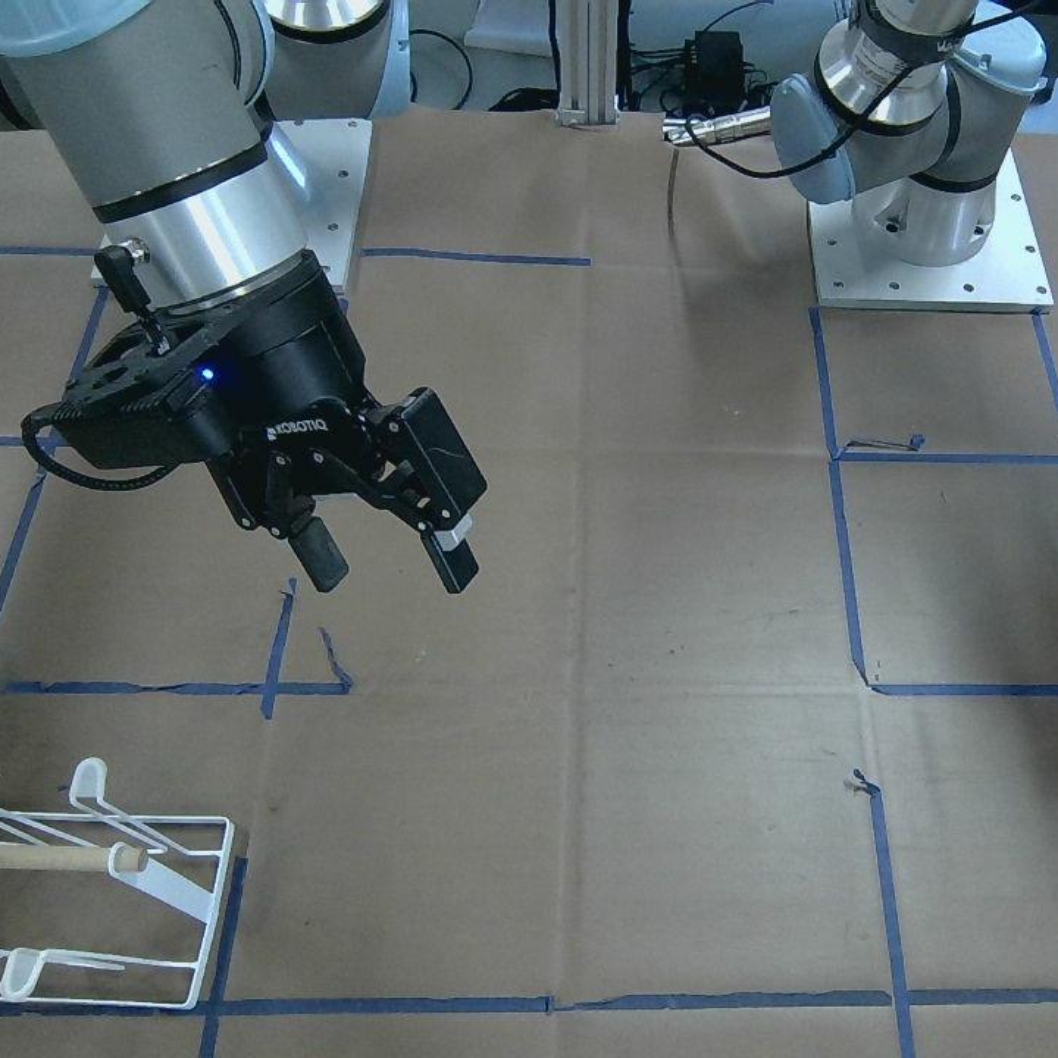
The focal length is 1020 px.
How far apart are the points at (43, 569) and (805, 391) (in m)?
0.715
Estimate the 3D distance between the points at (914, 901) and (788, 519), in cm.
34.7
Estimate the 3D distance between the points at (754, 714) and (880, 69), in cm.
54.0
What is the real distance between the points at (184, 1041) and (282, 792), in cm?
17.8
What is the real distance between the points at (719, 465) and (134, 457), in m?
0.621
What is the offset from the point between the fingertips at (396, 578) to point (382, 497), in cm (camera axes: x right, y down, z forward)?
1.0, -4.1, -6.2
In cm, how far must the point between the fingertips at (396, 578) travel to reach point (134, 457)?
16.1
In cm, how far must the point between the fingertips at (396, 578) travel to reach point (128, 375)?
18.1
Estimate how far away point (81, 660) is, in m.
0.842
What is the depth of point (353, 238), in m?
1.085
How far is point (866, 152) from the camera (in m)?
0.901
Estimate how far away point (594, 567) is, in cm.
91.1
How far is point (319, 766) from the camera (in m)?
0.814
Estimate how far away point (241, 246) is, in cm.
42.7
